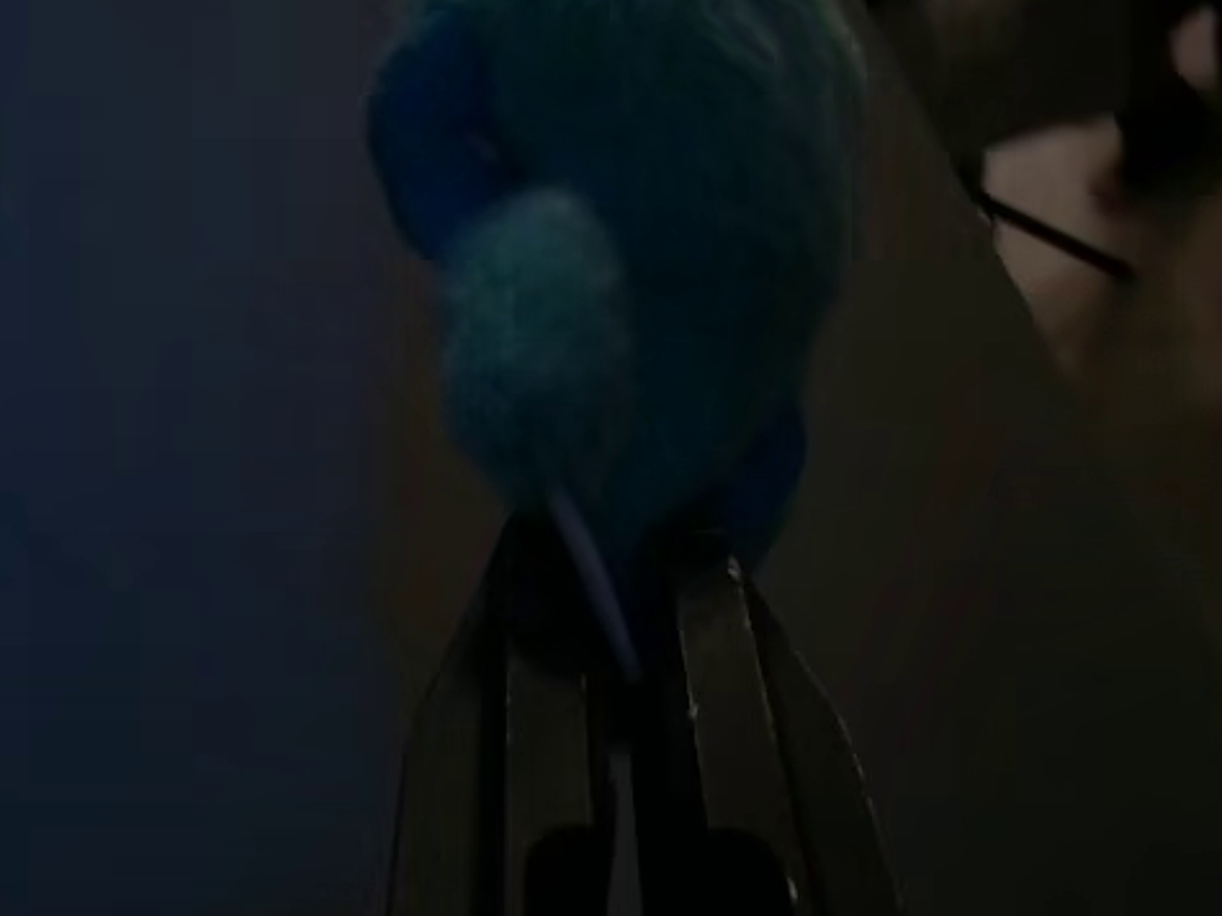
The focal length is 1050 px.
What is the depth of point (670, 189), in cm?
9.4
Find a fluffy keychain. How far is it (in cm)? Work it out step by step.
Position in the image: (616, 106)
Edges: (389, 201), (850, 240)
Apparent size = √((850 - 389)² + (240 - 201)²) = 463 px
Physical size ≈ 4.5 cm
Distance from the camera = focal length · physical size / apparent size = 1050 · 4.5 / 463 = 10.2 cm
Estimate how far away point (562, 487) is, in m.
0.087
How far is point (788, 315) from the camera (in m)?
0.099
